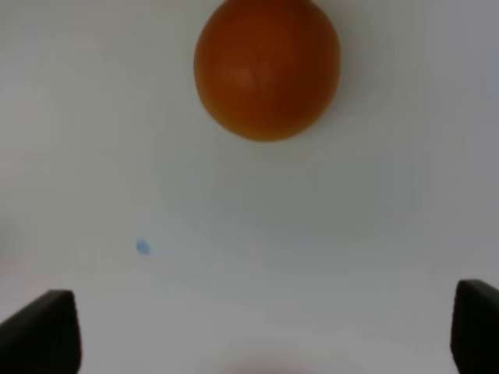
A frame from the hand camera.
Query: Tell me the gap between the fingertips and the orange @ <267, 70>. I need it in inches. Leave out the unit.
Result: 4.3
